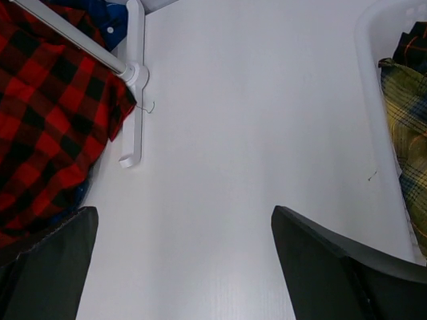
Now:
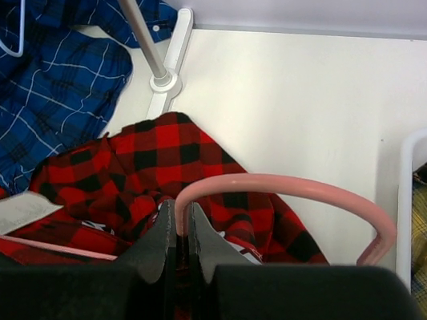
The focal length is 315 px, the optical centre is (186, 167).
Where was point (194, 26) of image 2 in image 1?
[147, 12]
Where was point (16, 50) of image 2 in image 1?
hidden
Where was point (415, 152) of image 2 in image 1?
[375, 36]
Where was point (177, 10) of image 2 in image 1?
[124, 4]
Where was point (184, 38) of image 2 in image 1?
[138, 27]
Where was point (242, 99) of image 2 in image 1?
[205, 60]
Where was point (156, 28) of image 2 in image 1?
[110, 29]
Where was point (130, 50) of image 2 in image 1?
hidden
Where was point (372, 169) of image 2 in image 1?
[356, 75]
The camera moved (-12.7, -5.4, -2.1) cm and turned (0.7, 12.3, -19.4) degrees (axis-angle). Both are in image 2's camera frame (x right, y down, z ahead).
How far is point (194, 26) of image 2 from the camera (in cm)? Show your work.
In image 1: (147, 12)
Lens distortion: small
With the camera's turn undone = (147, 12) rotated by (-0.7, -12.3, 19.4) degrees = (133, -4)
Parallax in x = 133 - 194 = -61 px
Pixels from centre = 133 - 186 = -53 px
Depth = (focal length × move right - pixels from centre × move ahead) / parallax = (315 × (-12.7) - (-53) × (-2.1)) / (-61) = (-4000.5 - 111.3) / (-61) = -4111.8 / (-61) = 67.4 cm
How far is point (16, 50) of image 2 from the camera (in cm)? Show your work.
In image 1: hidden, so can't triangulate
Depth ≈ 63.7 cm
